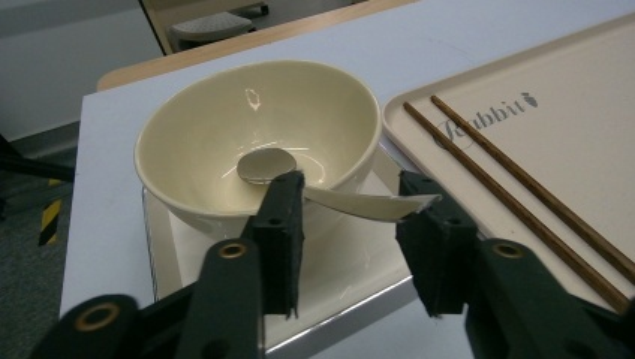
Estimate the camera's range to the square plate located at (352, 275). 17.1 centimetres
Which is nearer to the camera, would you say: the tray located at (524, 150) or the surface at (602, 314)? The surface at (602, 314)
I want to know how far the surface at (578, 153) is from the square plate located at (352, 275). 17.7 centimetres
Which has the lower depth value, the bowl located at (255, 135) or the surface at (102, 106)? The bowl located at (255, 135)
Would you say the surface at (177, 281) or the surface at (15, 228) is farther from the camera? The surface at (15, 228)
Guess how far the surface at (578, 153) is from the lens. 21.6 centimetres
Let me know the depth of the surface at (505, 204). 19.1 centimetres
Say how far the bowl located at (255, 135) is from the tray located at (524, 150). 18.4 centimetres
